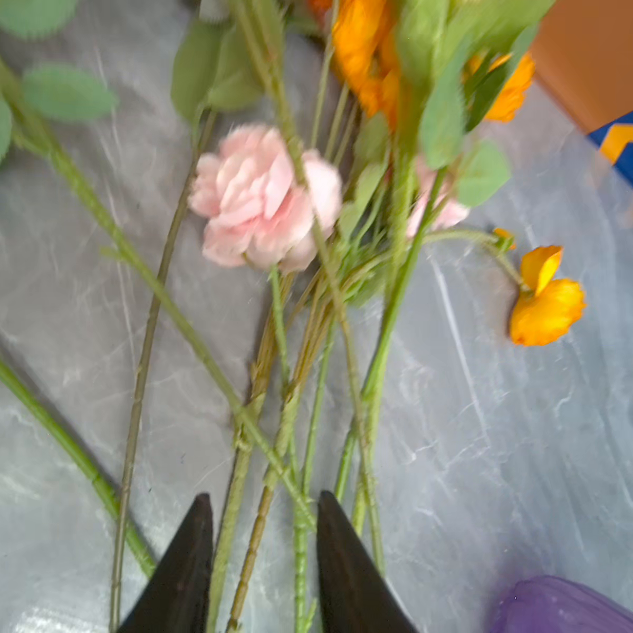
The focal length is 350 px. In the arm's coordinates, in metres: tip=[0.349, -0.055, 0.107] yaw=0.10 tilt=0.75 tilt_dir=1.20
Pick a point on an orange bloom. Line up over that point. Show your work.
Orange bloom: at (550, 306)
Going straight down, the gripper lands at: (190, 453)
Gap right in the picture ≈ 0.259 m
Gap up in the picture ≈ 0.083 m
Picture right, in the arm's axes = (cos(yaw), sin(yaw)) = (cos(0.10), sin(0.10)) = (0.995, 0.100)
Picture up, in the arm's axes = (-sin(yaw), cos(yaw)) = (-0.100, 0.995)
Move = gap right * picture right + gap up * picture up = 0.259 * (0.995, 0.100) + 0.083 * (-0.100, 0.995) = (0.249, 0.108) m
New position = tip + move = (0.349, -0.055) + (0.249, 0.108) = (0.598, 0.053) m
Length of the move = sqrt(0.249^2 + 0.108^2) = 0.271 m
Lined up already (within 0.02 m)? 0.271 >= 0.02, so no
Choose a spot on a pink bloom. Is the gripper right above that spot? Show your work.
Pink bloom: at (259, 212)
Going straight down, the gripper lands at: (190, 453)
Gap right in the picture ≈ 0.017 m
Gap up in the picture ≈ 0.103 m
Picture right, in the arm's axes = (cos(yaw), sin(yaw)) = (cos(0.10), sin(0.10)) = (0.995, 0.100)
Picture up, in the arm's axes = (-sin(yaw), cos(yaw)) = (-0.100, 0.995)
Move = gap right * picture right + gap up * picture up = 0.017 * (0.995, 0.100) + 0.103 * (-0.100, 0.995) = (0.007, 0.104) m
New position = tip + move = (0.349, -0.055) + (0.007, 0.104) = (0.356, 0.049) m
Length of the move = sqrt(0.007^2 + 0.104^2) = 0.104 m
Lined up (within 0.02 m)? 0.104 >= 0.02, so no
